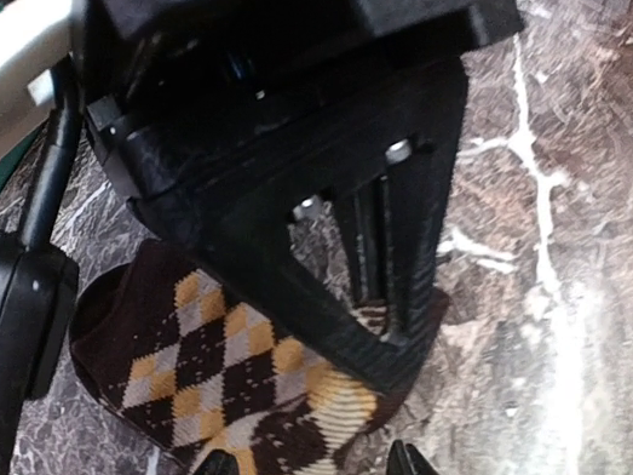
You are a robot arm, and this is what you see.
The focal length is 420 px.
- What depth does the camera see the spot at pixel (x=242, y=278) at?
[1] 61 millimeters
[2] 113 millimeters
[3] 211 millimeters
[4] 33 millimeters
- [1]
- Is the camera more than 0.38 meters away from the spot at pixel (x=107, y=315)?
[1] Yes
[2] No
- [2]
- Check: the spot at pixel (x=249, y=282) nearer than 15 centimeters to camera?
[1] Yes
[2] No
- [1]
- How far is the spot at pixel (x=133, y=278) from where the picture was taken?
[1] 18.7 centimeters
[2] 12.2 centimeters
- [1]
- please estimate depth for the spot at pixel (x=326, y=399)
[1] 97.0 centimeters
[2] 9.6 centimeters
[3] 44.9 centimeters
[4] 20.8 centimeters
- [2]
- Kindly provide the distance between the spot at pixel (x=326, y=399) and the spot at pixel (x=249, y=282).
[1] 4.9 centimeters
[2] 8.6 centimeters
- [1]
